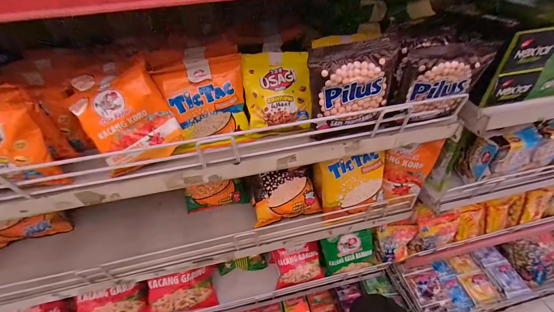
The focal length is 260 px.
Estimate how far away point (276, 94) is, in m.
0.31
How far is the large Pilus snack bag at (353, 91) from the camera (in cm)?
29.1
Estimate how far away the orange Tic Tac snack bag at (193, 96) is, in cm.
31.9
